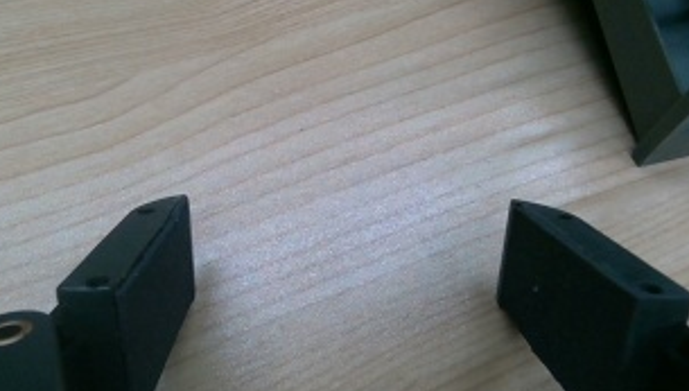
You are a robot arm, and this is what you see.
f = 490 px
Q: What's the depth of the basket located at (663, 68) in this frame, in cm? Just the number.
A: 12.1
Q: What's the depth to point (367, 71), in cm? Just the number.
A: 14.1
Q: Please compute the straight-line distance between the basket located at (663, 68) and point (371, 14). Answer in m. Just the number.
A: 0.078
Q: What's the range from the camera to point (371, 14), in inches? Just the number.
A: 6.0
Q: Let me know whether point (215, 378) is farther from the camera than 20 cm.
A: no
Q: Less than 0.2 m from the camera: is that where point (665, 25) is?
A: yes
